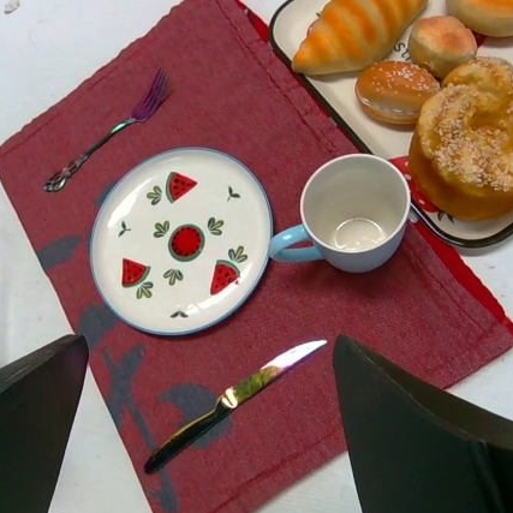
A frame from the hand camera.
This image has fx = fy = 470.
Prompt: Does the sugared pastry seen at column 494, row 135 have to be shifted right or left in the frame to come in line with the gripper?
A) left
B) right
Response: A)

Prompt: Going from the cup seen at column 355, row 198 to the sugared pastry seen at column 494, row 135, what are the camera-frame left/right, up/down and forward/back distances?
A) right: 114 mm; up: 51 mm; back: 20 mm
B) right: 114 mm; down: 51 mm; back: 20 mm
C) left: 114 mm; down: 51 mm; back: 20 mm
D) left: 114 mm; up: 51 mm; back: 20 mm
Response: A)

